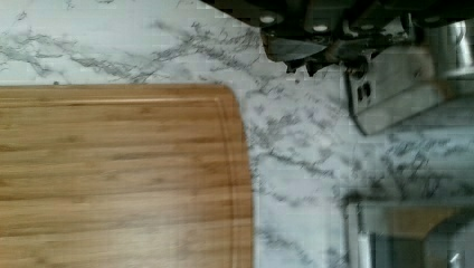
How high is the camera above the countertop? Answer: 16.4 inches
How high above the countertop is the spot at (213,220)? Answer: 0.7 inches
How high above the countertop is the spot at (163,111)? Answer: 0.7 inches
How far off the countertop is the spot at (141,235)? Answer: 0.7 inches
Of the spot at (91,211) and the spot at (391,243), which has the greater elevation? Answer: the spot at (391,243)
